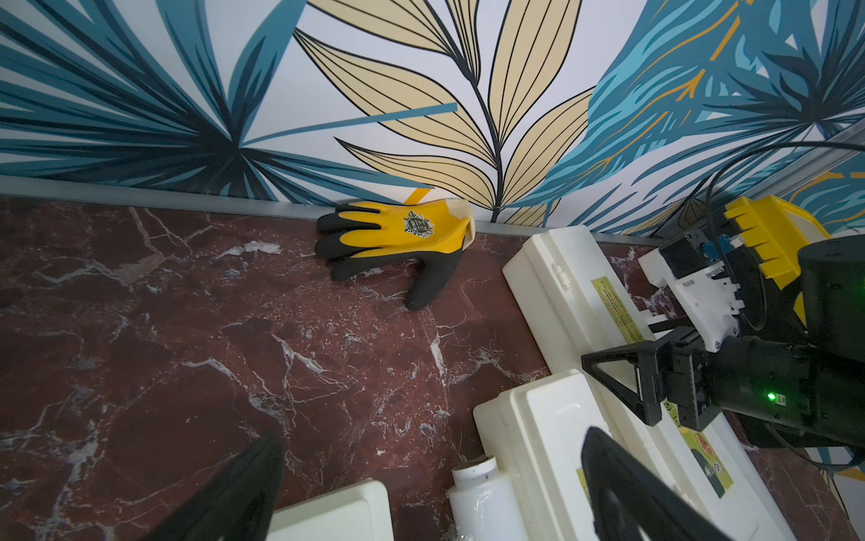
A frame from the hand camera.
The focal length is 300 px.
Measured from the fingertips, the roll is 18.7cm away.
